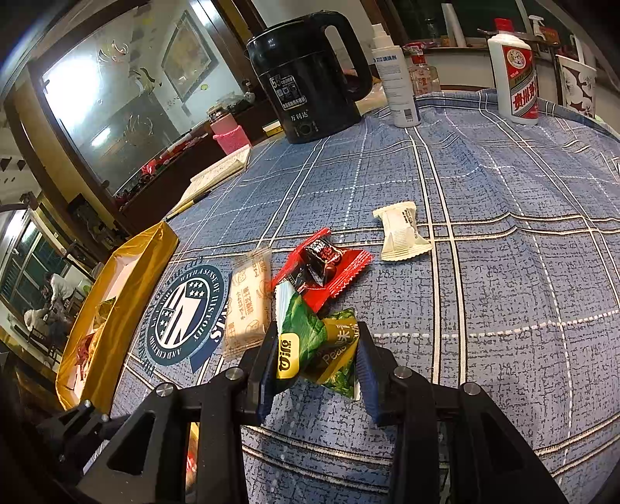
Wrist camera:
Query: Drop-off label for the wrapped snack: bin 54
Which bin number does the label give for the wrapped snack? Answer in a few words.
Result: Bin 54
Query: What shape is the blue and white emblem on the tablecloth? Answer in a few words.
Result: Round, like a circle
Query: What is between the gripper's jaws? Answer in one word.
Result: Packet
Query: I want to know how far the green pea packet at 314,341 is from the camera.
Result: about 9.6 cm
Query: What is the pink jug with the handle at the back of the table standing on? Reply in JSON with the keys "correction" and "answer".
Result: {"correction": "The jug is black, not pink", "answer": "a blue patterned tablecloth"}
